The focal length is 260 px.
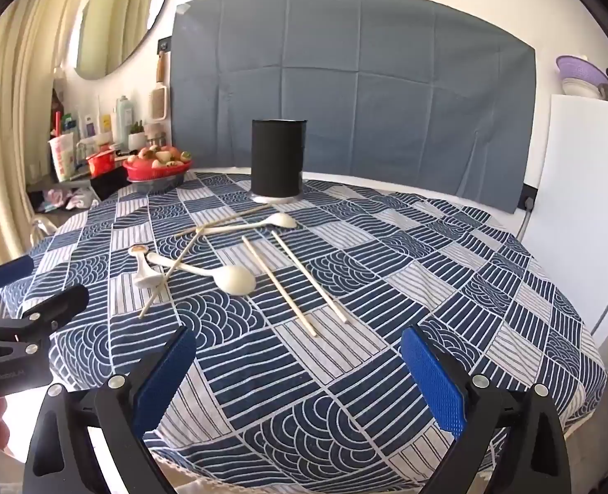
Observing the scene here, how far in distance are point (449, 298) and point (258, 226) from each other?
11.18 inches

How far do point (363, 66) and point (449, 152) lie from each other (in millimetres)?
332

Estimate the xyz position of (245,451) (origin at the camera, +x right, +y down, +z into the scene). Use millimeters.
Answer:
(-35, 125, 116)

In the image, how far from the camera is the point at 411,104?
562 mm

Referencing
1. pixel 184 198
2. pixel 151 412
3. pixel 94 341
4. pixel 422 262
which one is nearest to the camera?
pixel 151 412

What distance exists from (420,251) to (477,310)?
0.442 ft

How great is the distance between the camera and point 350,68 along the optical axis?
0.543 meters

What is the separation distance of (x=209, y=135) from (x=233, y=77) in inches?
7.62

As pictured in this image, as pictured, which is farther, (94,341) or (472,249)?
(472,249)

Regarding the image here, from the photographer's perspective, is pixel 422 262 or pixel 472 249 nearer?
pixel 422 262

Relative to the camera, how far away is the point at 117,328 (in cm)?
18.0

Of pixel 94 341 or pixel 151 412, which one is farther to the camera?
pixel 94 341

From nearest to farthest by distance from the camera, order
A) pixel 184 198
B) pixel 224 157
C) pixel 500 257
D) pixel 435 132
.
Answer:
pixel 500 257
pixel 184 198
pixel 435 132
pixel 224 157

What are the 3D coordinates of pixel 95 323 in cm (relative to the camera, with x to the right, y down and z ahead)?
(-20.4, 7.3, 17.8)

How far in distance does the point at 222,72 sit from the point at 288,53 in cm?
19.8

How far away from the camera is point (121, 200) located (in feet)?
1.577

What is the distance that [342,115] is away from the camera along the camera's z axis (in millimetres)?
610

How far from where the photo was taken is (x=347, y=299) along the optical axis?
25.4 cm

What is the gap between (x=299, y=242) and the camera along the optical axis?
352mm

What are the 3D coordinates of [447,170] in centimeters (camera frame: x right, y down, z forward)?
(41.3, -22.4, 62.7)

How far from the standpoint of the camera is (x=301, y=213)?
1.463 feet

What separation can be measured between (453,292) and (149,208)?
1.726ft

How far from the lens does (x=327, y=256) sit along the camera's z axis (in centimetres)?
32.3
